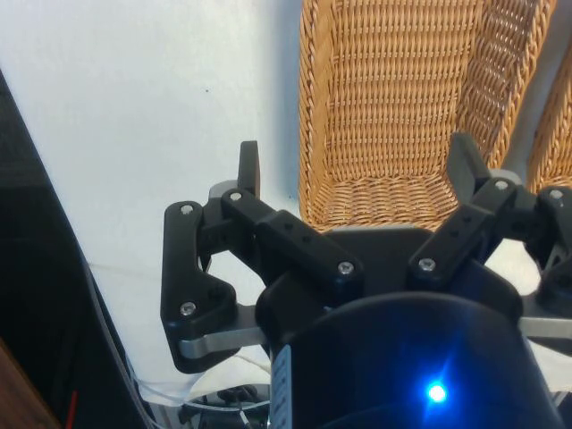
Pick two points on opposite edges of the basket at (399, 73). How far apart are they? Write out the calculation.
Actual span: about 19.7 cm
Edge pixels: (299, 115), (516, 115)
Apparent span = 516 - 299 = 217 px
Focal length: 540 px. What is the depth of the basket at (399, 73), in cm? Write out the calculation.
Distance from the camera = focal length * actual span / apparent span = 540 * 19.7 / 217 = 49.0 cm
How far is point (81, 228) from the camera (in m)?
0.66
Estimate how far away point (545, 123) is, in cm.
54.8
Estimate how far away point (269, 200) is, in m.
0.64
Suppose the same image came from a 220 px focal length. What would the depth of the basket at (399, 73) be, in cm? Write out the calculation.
Distance from the camera = focal length * actual span / apparent span = 220 * 19.7 / 217 = 20.0 cm
